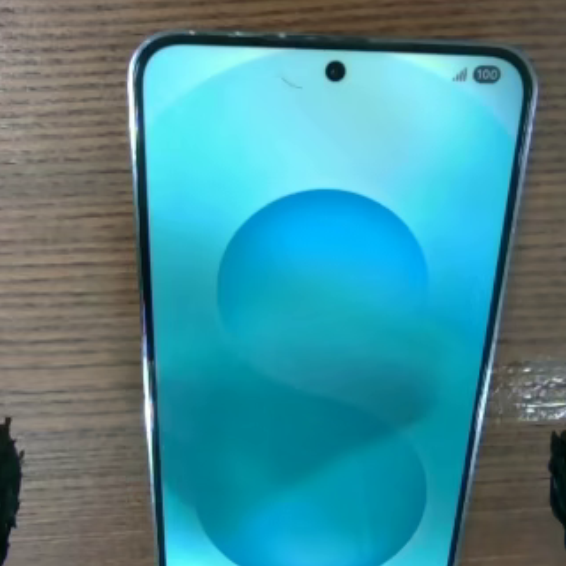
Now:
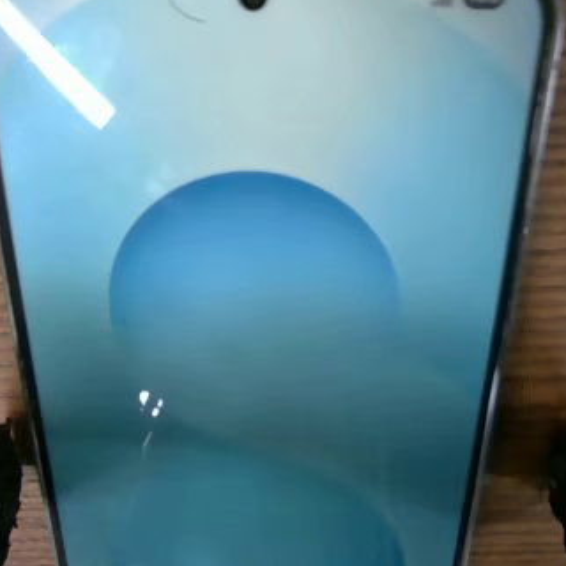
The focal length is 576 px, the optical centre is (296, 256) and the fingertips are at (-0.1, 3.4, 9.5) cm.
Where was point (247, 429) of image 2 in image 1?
[313, 381]
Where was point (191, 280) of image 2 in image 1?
[280, 268]
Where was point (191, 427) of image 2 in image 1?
[271, 378]
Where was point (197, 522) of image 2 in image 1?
[270, 457]
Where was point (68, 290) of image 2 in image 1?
[187, 276]
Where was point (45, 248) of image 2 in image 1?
[173, 245]
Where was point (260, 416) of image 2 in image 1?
[324, 371]
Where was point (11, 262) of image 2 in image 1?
[146, 256]
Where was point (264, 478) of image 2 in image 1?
[323, 419]
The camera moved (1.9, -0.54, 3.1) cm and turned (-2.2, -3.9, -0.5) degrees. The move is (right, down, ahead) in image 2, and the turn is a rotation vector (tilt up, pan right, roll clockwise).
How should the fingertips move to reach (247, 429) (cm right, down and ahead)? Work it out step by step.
Same point in image 1: (313, 381)
Lens distortion: small
Without the rotation = (313, 381) rotated by (2.2, 3.9, 0.5) degrees = (351, 359)
Disparity in x = 351 - 247 = 104 px
Pixels from centre = 351 - 296 = 55 px
Depth = (focal length * move right - pixels from centre * move ahead) / disparity = (576 * 1.9 - 55 * 3.1) / 104 = (1094.4 - 170.5) / 104 = 923.9 / 104 = 8.9 cm
Right of the camera = (x - centre x) * depth / focal length = (247 - 296) * 8.9 / 576 = -0.8 cm
Down from the camera = (y - centre y) * depth / focal length = (429 - 256) * 8.9 / 576 = 2.7 cm
Offset = (right, down, depth) - fingertips = (-0.8, 2.7, 8.9) - (-0.1, 3.4, 9.5) = (-0.7, -0.7, -0.6) cm
If I closed now, would that point be between the fingertips? yes
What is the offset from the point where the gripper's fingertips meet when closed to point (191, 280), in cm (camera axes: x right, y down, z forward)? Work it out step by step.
Same point in image 1: (280, 268)
Lens distortion: small
Without the rotation = (280, 268) rotated by (2.2, 3.9, 0.5) degrees = (319, 246)
Disparity in x = 319 - 191 = 128 px
Pixels from centre = 319 - 296 = 23 px
Depth = (focal length * move right - pixels from centre * move ahead) / disparity = (576 * 1.9 - 23 * 3.1) / 128 = (1094.4 - 71.3) / 128 = 1023.1 / 128 = 8.0 cm
Right of the camera = (x - centre x) * depth / focal length = (191 - 296) * 8.0 / 576 = -1.5 cm
Down from the camera = (y - centre y) * depth / focal length = (280 - 256) * 8.0 / 576 = 0.3 cm
Offset = (right, down, depth) - fingertips = (-1.5, 0.3, 8.0) - (-0.1, 3.4, 9.5) = (-1.4, -3.1, -1.5) cm
If I closed now, would that point be between the fingertips? no
